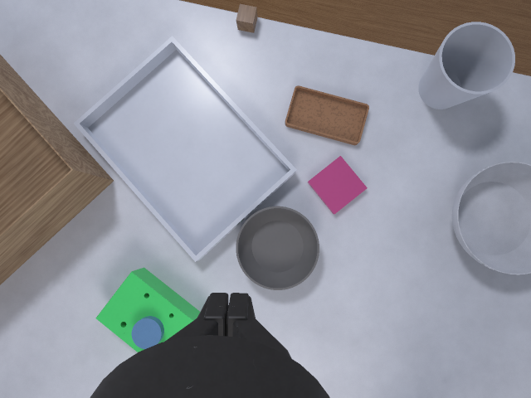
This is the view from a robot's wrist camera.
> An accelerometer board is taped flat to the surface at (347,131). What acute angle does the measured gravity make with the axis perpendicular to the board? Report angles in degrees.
0°
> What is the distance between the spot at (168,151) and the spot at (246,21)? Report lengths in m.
0.200 meters
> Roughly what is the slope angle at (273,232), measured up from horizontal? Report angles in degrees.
0°
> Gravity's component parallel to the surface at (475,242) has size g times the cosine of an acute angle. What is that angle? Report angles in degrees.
90°
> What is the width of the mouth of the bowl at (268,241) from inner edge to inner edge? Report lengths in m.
0.097 meters
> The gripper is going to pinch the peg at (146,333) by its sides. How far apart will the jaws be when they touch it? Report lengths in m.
0.035 meters
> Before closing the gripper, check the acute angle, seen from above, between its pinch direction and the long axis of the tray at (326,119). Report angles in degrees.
16°
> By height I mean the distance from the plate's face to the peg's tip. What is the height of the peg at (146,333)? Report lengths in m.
0.011 meters
